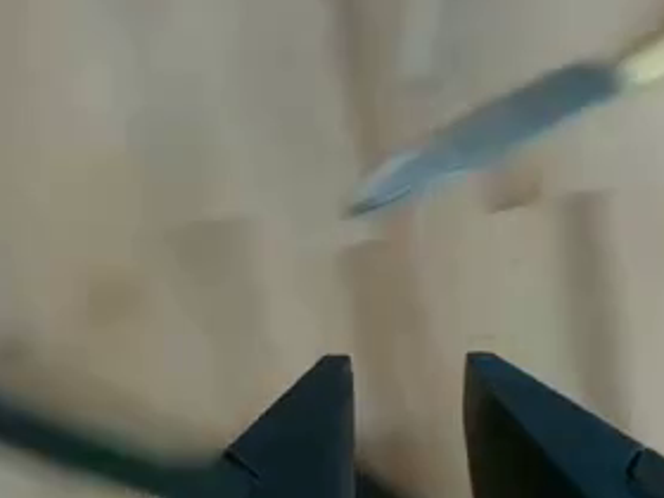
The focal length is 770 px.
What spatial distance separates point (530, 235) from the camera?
11.25 inches

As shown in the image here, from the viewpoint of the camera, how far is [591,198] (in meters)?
0.29

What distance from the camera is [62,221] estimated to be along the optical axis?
0.27m

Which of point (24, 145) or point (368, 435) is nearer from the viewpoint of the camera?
point (24, 145)

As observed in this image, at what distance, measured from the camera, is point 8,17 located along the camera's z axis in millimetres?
253

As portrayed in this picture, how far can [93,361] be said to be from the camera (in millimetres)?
276

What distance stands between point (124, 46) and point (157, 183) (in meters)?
0.05

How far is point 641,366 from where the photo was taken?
0.985 ft

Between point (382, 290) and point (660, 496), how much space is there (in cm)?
21.8

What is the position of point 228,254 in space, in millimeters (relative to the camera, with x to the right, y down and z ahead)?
(-36, 2, 275)

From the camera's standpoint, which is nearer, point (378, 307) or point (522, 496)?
point (522, 496)

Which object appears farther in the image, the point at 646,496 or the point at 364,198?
the point at 364,198

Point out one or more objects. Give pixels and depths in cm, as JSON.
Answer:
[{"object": "wooden-handled knife", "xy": [615, 67], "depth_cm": 27.7}]

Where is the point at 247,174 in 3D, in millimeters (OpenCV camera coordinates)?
(-29, -26, 271)

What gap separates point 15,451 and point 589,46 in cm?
25.2

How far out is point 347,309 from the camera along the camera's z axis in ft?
0.93

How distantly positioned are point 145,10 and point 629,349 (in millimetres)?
217

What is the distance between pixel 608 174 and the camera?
0.28 metres
